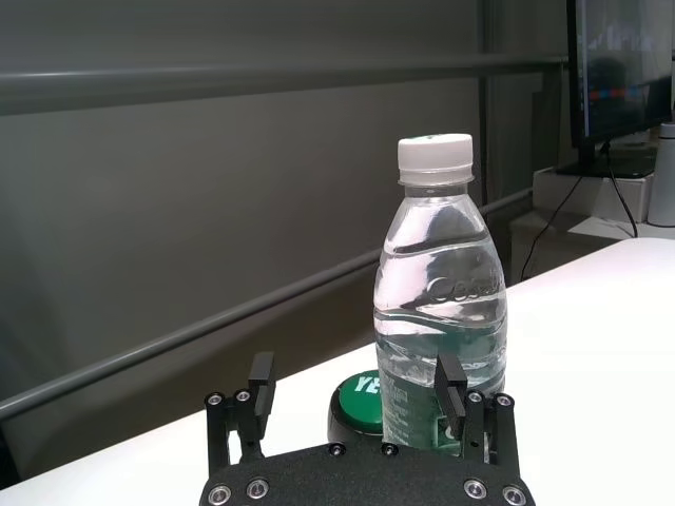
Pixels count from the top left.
depth reading for the surface at [273, 296]	68 cm.
distance between the surface at [504, 90] and the bottle at [442, 305]	131 cm.
lens-to-bottle at [442, 305] distance	17 cm.
distant one of the surface at [504, 90], the surface at [26, 381]	The surface at [504, 90].
deeper of the surface at [332, 428] and the surface at [550, 289]	The surface at [550, 289].
estimated 3D distance, the surface at [332, 428] to the surface at [39, 188]	57 cm.
